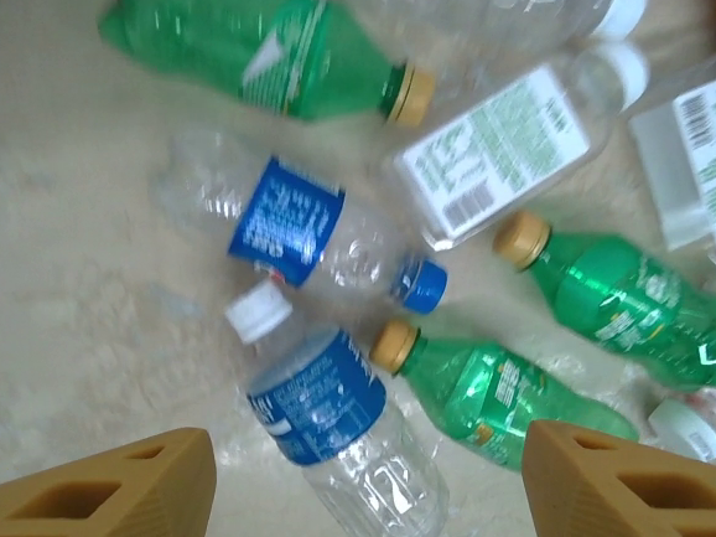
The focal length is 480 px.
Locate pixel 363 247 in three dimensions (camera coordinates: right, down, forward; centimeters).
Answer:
(0.3, -1.1, 24.4)

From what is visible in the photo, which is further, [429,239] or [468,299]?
[468,299]

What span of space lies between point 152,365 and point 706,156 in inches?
13.37

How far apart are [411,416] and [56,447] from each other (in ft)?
0.692

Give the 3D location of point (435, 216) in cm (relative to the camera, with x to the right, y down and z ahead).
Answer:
(4.0, -2.7, 25.2)

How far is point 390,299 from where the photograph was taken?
0.276 m

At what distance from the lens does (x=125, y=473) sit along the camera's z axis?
0.238 feet

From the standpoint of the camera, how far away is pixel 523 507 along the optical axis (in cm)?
32.2

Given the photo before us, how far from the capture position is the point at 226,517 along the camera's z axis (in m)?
0.295

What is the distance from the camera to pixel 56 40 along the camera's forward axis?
0.257 m

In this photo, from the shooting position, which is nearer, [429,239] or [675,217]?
[429,239]

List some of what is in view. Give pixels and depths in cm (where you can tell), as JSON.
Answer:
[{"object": "green bottle", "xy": [502, 396], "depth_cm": 25.4}, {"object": "clear blue-labelled water bottle", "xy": [328, 422]}]

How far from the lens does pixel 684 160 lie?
0.274 meters

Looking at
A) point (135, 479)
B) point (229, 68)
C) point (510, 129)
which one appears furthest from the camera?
point (510, 129)

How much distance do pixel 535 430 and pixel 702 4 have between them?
0.347 meters

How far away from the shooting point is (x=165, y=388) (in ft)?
0.927

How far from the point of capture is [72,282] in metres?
0.270

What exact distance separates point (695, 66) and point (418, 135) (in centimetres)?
17.3
